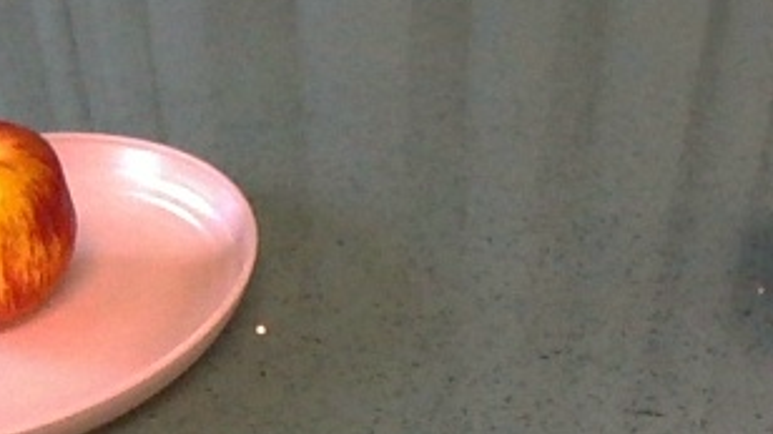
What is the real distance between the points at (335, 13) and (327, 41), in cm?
4.8
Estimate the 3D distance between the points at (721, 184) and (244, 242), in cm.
22.6
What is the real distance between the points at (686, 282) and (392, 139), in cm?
16.8
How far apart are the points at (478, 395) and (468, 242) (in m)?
0.094
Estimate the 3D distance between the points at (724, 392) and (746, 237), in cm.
10.6
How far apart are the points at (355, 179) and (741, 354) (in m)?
0.191
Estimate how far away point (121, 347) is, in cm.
35.0
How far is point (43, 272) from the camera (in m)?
0.337
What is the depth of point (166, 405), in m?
0.324
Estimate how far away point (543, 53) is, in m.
0.583
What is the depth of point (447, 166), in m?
0.460
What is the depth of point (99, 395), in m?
0.304
